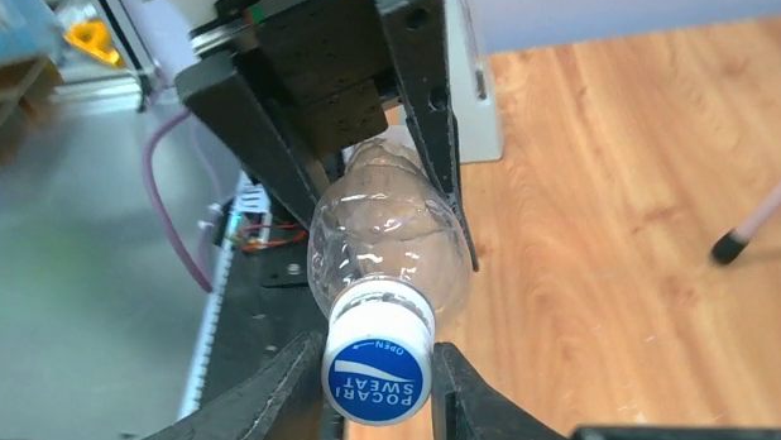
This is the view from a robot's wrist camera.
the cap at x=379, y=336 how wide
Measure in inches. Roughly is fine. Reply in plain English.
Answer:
Side to side, the width of the cap at x=379, y=336 is about 1 in.
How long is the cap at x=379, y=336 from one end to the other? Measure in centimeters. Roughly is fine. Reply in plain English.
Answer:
The object referred to as the cap at x=379, y=336 is roughly 4 cm long.
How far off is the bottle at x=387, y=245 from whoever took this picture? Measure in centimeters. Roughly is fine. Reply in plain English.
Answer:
The bottle at x=387, y=245 has a depth from the camera of 17 cm.
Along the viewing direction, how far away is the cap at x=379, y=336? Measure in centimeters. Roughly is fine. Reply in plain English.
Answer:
The distance between the lens and the cap at x=379, y=336 is 13 cm.
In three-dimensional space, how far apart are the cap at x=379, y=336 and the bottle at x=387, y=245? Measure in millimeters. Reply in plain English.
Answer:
Measured point to point, the cap at x=379, y=336 and the bottle at x=387, y=245 are 50 mm apart.
